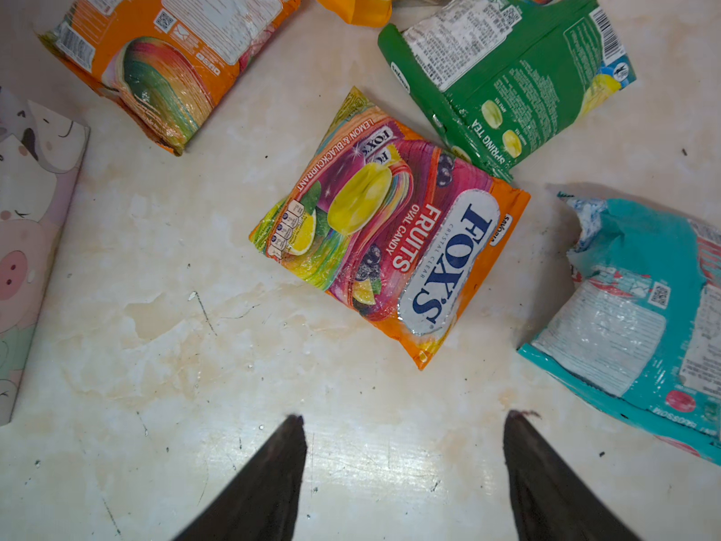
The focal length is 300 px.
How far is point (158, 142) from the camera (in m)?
0.223
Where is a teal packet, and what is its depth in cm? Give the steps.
Position in the image: (635, 344)
Opposite edges: (627, 423), (681, 217)
Size in pixels = sqrt((681 - 627)^2 + (423 - 217)^2) = 213 px
True size: about 12.8 cm
Depth = focal length * true size / size in pixels = 300 * 12.8 / 213 = 18.0 cm
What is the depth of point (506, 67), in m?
0.206
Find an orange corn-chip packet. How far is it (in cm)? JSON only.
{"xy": [160, 55], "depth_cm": 21.3}
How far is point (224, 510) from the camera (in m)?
0.061
